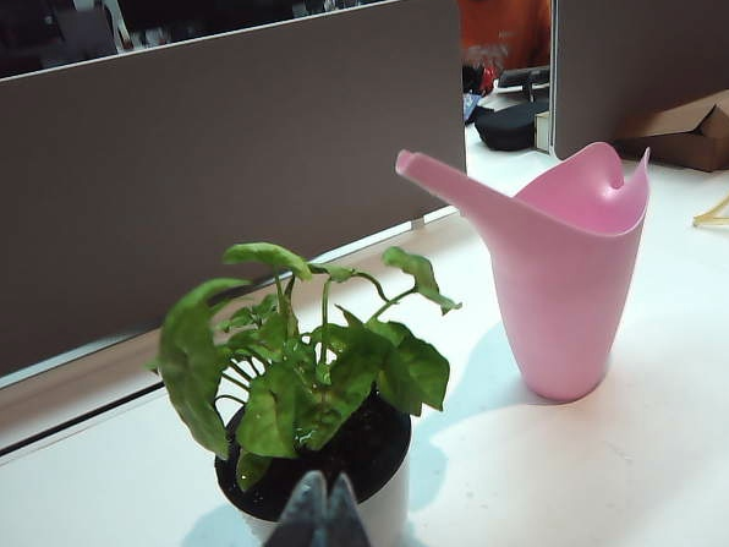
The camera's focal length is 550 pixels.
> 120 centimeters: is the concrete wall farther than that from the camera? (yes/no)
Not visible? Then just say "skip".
skip
> What's the depth to the spot at pixel (725, 540), in cm? Leave out the unit.
40
> closer one? the cardboard box / the spot at pixel (143, 82)
Not visible? Then just say "skip".
spot at pixel (143, 82)
> How far is the spot at pixel (381, 368) from where the picture was taken, in cm? Leave out the unit.
32
